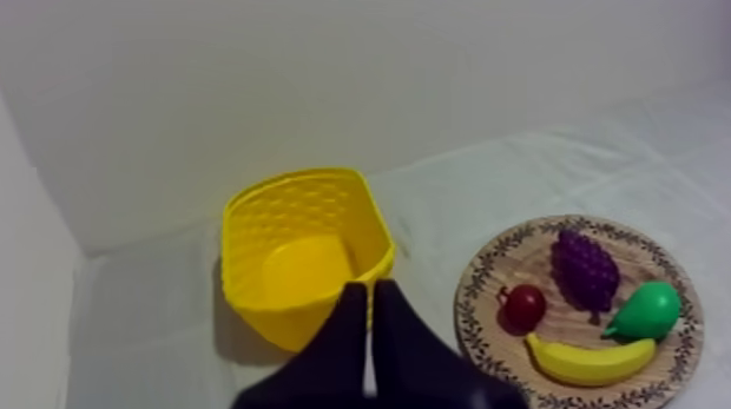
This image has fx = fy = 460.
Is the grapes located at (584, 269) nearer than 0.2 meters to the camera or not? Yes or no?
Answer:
no
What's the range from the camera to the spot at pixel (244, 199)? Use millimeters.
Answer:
603 millimeters from the camera.
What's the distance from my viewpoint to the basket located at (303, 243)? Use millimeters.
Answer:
The camera is 668 millimeters from the basket located at (303, 243).
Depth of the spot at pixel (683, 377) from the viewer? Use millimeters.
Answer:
The camera is 393 millimeters from the spot at pixel (683, 377).
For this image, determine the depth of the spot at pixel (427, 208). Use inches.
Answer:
Roughly 27.6 inches from the viewpoint.
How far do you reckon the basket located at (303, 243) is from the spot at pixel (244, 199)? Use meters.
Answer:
Roughly 0.116 meters.
